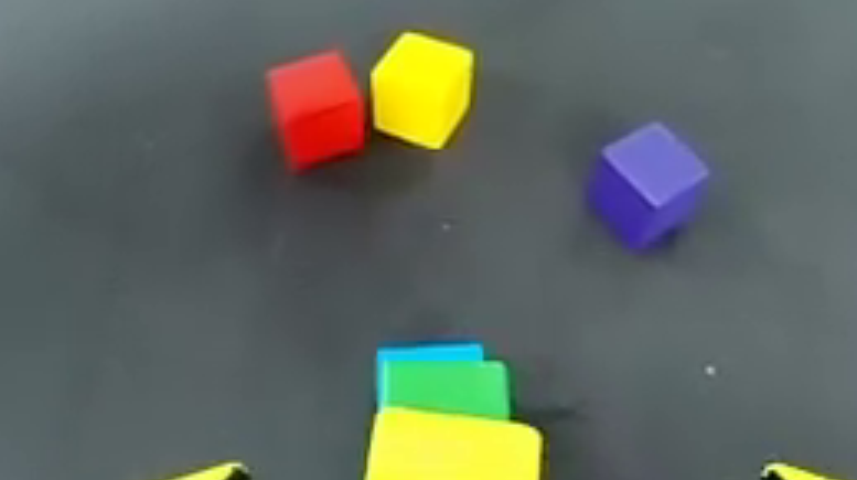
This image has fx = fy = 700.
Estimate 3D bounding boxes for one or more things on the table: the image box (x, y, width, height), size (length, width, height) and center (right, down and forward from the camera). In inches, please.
- purple cube: [589, 122, 119, 126], [1.3, 1.2, 1.1], [3.1, -0.7, 9.7] in
- red cube: [268, 53, 99, 119], [1.4, 1.3, 1.1], [-1.8, -1.9, 10.8] in

